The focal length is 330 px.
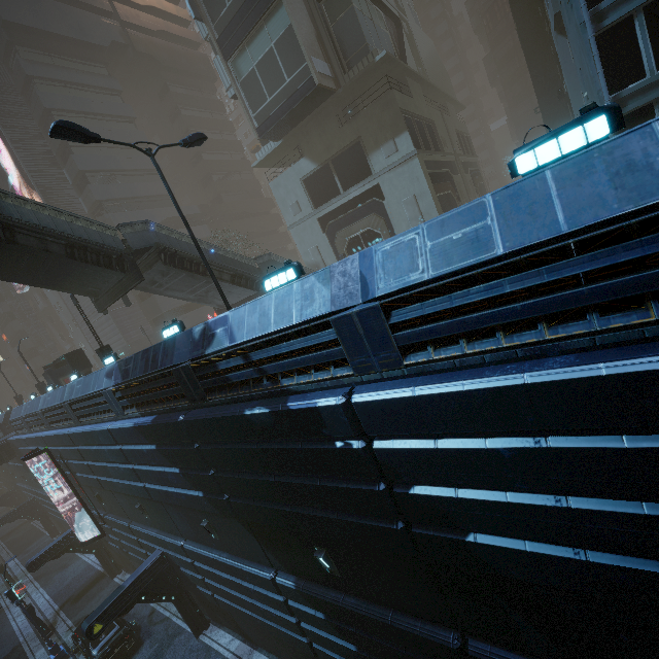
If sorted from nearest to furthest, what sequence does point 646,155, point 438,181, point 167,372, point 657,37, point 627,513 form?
1. point 646,155
2. point 627,513
3. point 167,372
4. point 657,37
5. point 438,181

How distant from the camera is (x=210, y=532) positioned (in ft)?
39.5

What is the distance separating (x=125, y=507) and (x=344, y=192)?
2415cm

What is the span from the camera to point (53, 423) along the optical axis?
19.8m

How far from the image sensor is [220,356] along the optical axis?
7.98m

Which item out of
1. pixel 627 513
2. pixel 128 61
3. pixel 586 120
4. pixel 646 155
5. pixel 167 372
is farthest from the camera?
pixel 128 61

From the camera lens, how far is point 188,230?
10703 mm

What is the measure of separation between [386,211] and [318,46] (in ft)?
36.1

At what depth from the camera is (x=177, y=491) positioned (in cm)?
1184

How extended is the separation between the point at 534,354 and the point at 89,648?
2610 cm

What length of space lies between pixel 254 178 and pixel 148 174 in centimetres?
2113

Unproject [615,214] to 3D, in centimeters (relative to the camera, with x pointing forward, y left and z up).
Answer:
(342, -297, 119)

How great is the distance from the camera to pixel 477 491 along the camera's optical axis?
5129 mm

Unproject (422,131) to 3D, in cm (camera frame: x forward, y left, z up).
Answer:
(2453, -694, 1476)

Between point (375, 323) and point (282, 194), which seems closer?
point (375, 323)

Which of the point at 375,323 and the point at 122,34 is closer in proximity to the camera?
the point at 375,323

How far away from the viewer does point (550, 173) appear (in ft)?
12.9

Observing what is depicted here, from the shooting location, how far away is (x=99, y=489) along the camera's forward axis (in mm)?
18922

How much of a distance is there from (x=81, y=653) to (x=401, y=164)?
3523 centimetres

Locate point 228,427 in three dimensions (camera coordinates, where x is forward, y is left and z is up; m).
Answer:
(8.19, 2.52, -2.44)

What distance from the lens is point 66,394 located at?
1694 cm

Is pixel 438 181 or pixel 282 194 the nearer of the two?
pixel 438 181

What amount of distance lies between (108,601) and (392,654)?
13104 millimetres
